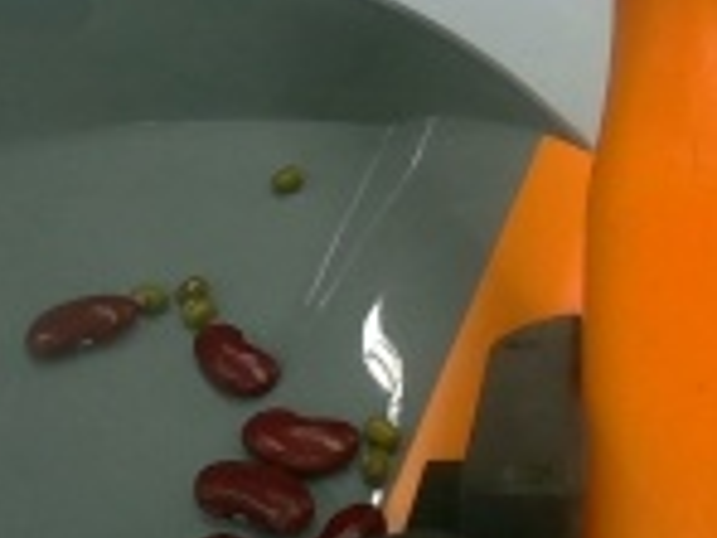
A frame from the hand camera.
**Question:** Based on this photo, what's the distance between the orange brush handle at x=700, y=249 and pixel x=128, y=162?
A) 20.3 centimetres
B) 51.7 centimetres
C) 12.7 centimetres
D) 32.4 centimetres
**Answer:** C

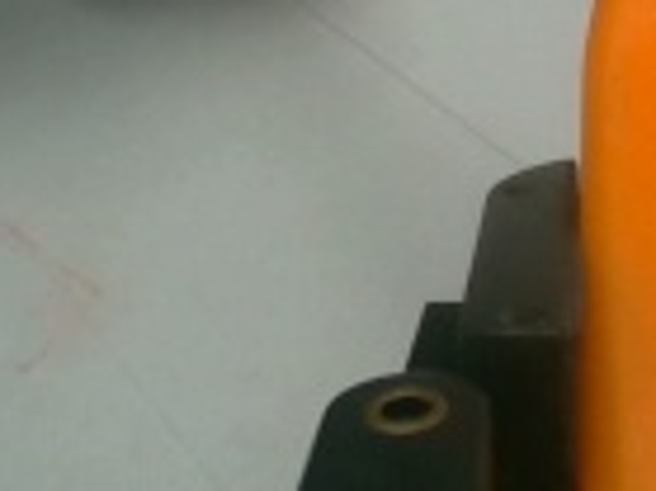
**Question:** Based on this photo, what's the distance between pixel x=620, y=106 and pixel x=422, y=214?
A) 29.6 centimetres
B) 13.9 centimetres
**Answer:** B

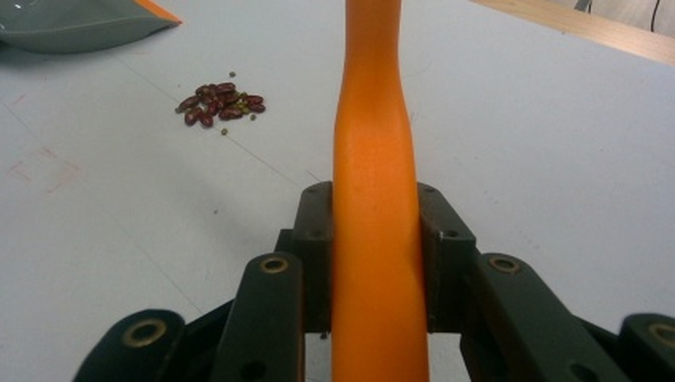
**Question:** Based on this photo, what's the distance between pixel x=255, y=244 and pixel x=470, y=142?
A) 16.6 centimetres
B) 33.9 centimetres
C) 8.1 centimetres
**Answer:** A

